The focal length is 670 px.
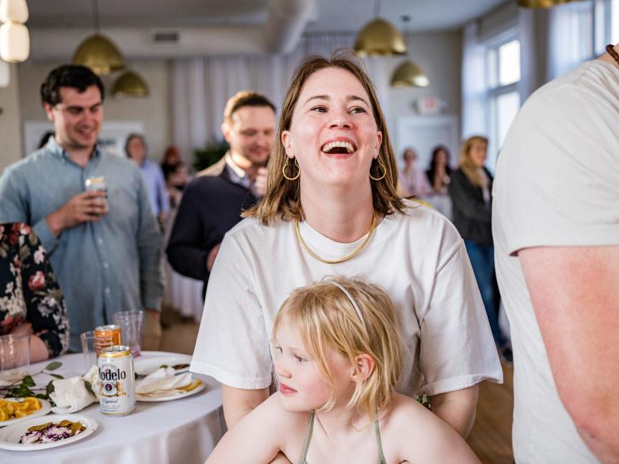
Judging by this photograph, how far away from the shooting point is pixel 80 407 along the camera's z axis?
1.80 m

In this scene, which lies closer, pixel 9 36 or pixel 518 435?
pixel 518 435

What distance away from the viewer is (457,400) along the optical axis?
1550 millimetres

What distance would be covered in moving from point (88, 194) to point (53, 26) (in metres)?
7.54

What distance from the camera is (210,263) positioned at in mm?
2879

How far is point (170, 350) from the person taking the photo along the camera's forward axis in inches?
218

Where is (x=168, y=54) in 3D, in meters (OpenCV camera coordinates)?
(-2.00, -2.52, 9.52)

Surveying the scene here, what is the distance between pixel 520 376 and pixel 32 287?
1893 mm

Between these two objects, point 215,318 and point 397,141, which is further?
point 397,141

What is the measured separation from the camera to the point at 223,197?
3056 millimetres

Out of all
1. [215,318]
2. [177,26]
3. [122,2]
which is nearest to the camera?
[215,318]

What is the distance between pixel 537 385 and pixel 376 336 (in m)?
0.43

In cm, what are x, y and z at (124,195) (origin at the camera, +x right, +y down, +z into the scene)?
(-88, -17, 321)

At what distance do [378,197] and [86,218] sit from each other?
1.62 m

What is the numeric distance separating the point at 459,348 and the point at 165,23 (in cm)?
904

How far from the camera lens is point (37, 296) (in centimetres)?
241

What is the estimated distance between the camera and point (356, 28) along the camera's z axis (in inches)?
411

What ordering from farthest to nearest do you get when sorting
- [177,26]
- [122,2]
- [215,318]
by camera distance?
[177,26], [122,2], [215,318]

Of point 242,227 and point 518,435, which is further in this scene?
point 242,227

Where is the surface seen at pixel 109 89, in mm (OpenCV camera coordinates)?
(-3122, -2215, 10426)

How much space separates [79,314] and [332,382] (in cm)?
207

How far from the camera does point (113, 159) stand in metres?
3.26

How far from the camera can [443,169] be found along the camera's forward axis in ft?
27.0
